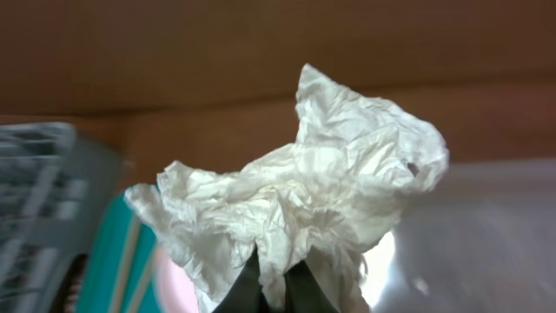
In camera coordinates, the spot at x=440, y=48 has a depth of 36 cm.
In this image, the depth of the spot at x=472, y=175 is roughly 33 cm.
Between the spot at x=361, y=63 and the spot at x=79, y=111, the one that comes first in depth is the spot at x=361, y=63.
The z-distance from the camera to the spot at x=56, y=229 is 38 cm.
In camera coordinates, the spot at x=56, y=65 has a depth of 41 cm.
As far as I can tell, the spot at x=440, y=128 is 37 cm from the camera.
The actual distance between the spot at x=79, y=111 and the spot at x=440, y=48 is close to 61 cm.
Measured in 3D, the distance from the spot at x=472, y=175 to the spot at x=361, y=63 is 20 cm.
